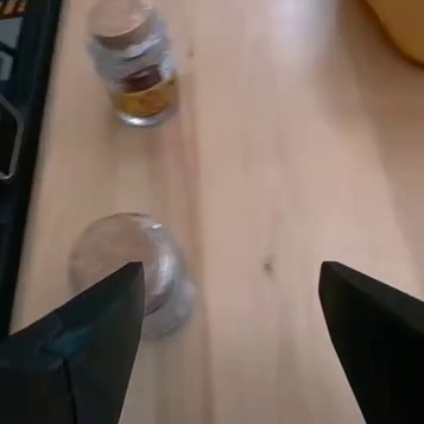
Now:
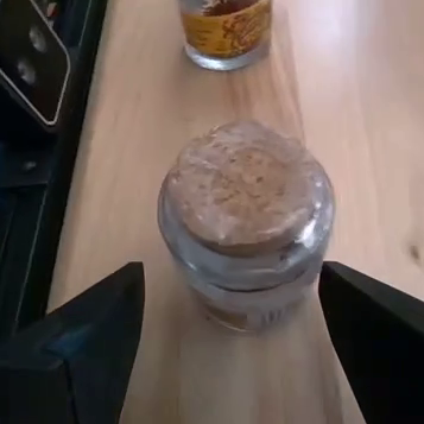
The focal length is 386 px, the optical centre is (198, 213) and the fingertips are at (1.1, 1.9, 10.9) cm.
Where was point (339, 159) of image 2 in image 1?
[222, 195]
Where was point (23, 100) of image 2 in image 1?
out of view
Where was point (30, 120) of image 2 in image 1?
out of view
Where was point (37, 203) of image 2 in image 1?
[0, 239]
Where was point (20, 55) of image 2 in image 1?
out of view
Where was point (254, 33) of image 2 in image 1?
[163, 101]
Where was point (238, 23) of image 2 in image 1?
[149, 96]
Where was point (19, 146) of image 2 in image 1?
out of view
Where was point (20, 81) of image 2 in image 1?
out of view
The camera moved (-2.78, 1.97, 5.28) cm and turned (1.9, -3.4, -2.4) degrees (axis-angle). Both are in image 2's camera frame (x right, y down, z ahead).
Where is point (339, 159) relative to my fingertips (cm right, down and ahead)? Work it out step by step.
Same point in image 1: (222, 195)
Lens distortion: small
Without the rotation = (222, 195) rotated by (-1.9, 3.4, 2.4) degrees = (246, 209)
Disparity in x = 246 − 339 = -93 px
Pixels from centre = 246 − 198 = 48 px
Depth = (focal length × move right − pixels from centre × move ahead) / disparity = (386 × (-2.78) − 48 × 5.28) / (-93) = (-1073.08 − 253.44) / (-93) = -1326.52 / (-93) = 14.3 cm
Right of the camera = (x − centre x) × depth / focal length = (339 − 198) × 14.3 / 386 = 5.2 cm
Down from the camera = (y − centre y) × depth / focal length = (159 − 213) × 14.3 / 386 = -2.0 cm
From the fingertips = (right, down, depth) − fingertips = (5.2, -2.0, 14.3) − (1.1, 1.9, 10.9) = (4.1, -3.9, 3.4) cm
Between the fingers? no
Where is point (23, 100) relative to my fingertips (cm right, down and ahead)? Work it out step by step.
Same point in image 1: out of view, so can't triangulate
Depth ≈ 13.8 cm
Right of the camera = (x − centre x) × depth / focal length = (23 − 198) × 13.8 / 386 = -6.3 cm
Down from the camera = (y − centre y) × depth / focal length = (100 − 213) × 13.8 / 386 = -4.0 cm
From the fingertips = (right, down, depth) − fingertips = (-6.3, -4.0, 13.8) − (1.1, 1.9, 10.9) = (-7.4, -5.9, 2.9) cm
Between the fingers? no
